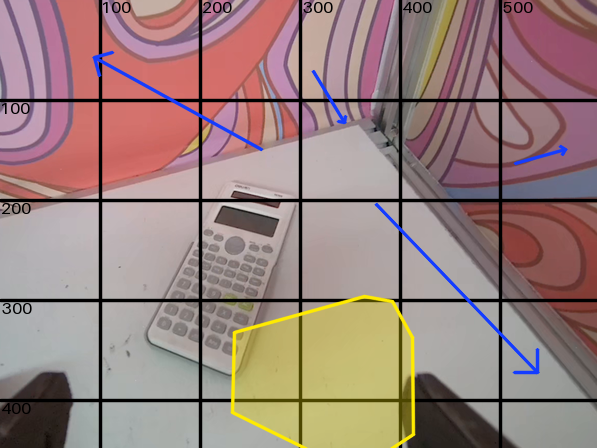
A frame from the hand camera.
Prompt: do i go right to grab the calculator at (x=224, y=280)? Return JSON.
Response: {"result": false}

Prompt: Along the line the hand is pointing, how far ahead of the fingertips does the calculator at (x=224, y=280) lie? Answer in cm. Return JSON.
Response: {"result_cm": 17.4}

